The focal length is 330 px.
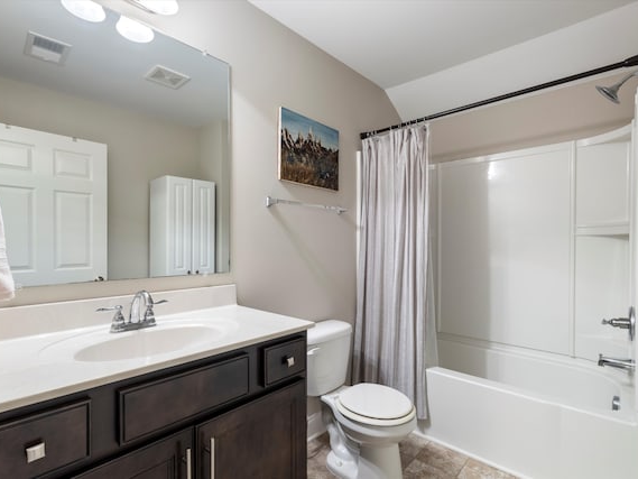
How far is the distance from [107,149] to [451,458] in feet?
7.23

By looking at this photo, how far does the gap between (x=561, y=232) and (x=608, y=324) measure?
611mm

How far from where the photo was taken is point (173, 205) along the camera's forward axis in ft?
4.67

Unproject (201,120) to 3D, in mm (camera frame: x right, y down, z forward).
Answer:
(-529, -536, 1510)

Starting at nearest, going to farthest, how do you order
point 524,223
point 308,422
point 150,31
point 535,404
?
point 150,31
point 535,404
point 308,422
point 524,223

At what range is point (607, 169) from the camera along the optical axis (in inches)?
78.4

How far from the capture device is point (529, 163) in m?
2.27

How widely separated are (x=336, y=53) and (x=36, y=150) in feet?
5.58

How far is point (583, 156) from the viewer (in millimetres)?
2070

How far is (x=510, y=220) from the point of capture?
7.74 ft

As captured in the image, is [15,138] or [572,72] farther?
[572,72]

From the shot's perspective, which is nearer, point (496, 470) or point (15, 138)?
point (15, 138)

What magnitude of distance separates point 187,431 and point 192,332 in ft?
1.34

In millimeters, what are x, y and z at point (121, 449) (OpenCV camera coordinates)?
(-470, 500, 802)

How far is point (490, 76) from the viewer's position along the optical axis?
7.33 ft

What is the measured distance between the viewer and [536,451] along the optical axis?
5.25 ft

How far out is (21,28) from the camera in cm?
110

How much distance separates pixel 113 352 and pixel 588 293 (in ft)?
8.43

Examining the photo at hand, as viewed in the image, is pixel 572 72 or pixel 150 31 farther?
pixel 572 72

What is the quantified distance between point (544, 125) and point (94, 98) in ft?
8.57

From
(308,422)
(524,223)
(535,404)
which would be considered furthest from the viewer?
(524,223)

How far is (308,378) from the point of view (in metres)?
1.67

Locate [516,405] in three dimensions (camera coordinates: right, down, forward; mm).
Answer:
(996, 836, 1652)
